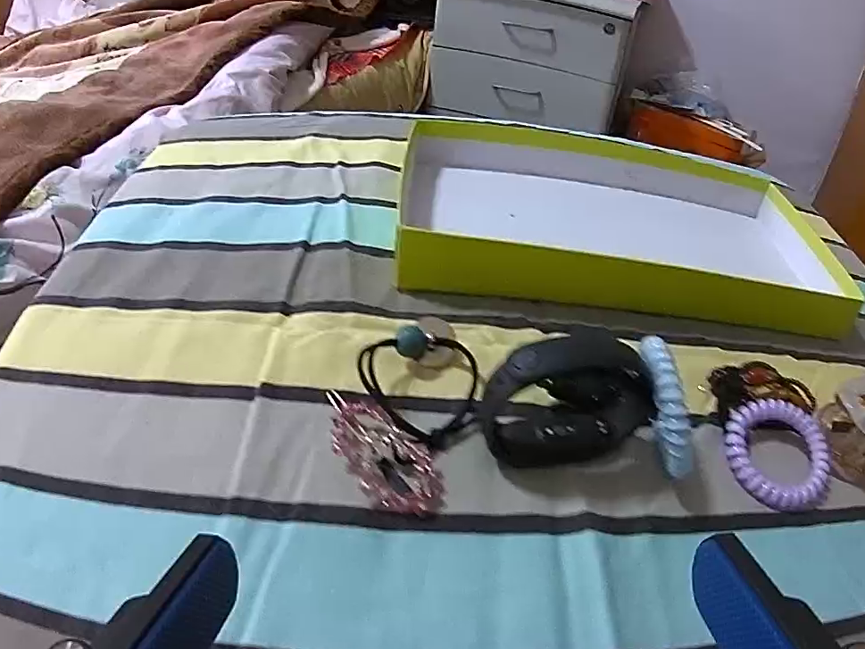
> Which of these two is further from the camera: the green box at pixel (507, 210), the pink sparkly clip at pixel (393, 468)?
the green box
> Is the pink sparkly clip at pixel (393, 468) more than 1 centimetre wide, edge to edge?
yep
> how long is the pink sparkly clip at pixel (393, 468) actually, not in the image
It's 5.1 centimetres long.
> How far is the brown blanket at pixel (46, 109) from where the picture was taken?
The depth is 50.3 centimetres.
